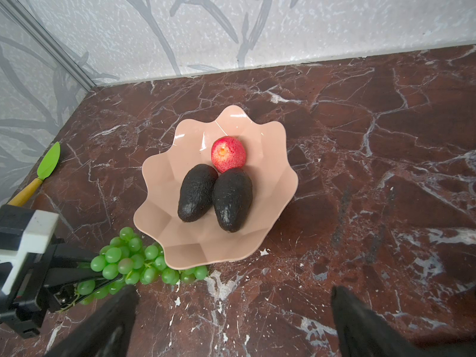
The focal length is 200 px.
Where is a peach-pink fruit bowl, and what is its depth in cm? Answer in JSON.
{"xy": [188, 250], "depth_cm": 27.9}
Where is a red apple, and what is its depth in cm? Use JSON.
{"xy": [228, 155], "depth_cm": 31.4}
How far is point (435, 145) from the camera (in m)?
0.288
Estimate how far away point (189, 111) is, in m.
0.491
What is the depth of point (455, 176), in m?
0.264
